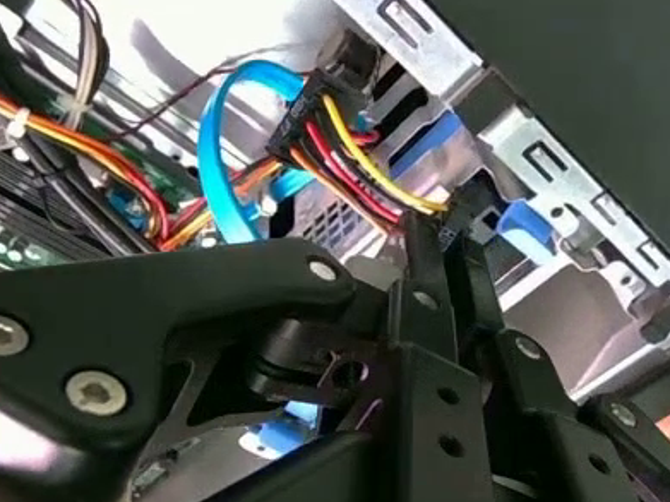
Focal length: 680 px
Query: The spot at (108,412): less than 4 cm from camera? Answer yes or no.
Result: no
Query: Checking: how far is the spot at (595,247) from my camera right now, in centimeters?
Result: The spot at (595,247) sits about 18.9 cm away.
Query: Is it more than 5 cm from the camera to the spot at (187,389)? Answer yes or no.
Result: yes
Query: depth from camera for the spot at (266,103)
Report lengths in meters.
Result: Depth: 0.326 m.
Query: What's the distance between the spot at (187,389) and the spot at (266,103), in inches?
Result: Somewhere around 9.6 in.
